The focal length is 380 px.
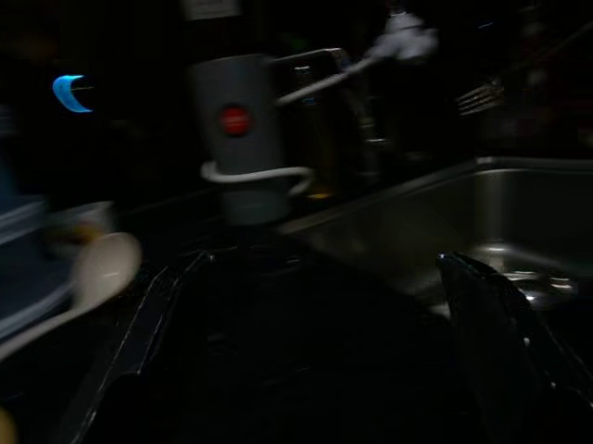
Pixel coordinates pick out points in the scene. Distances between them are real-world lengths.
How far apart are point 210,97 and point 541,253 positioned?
0.654m

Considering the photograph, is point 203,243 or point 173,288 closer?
point 173,288

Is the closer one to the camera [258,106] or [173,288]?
[173,288]

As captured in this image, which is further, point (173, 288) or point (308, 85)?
point (308, 85)

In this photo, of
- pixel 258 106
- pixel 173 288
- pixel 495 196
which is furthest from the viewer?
pixel 495 196

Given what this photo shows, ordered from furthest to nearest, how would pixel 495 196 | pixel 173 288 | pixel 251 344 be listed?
1. pixel 495 196
2. pixel 251 344
3. pixel 173 288

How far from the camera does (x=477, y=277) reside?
8.6 centimetres

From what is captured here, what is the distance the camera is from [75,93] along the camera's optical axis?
0.535 meters

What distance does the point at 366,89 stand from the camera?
2.238ft

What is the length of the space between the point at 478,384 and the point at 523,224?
762 mm

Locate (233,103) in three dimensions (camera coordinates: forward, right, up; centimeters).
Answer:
(51.1, -8.9, 15.6)

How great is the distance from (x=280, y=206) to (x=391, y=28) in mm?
295

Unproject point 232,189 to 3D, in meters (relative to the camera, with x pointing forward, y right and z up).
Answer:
(0.560, -0.099, 0.044)

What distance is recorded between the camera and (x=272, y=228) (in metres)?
0.561

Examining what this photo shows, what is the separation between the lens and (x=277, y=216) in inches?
23.10

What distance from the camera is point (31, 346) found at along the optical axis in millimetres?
342

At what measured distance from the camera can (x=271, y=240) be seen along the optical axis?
0.509 meters

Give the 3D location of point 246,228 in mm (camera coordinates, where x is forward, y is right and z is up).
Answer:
(577, -81, -14)

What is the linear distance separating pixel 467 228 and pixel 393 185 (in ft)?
0.640

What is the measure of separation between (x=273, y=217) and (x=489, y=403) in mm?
515

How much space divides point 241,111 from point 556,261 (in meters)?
0.620

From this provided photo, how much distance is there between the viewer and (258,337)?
0.293m

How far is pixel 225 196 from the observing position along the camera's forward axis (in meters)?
0.574
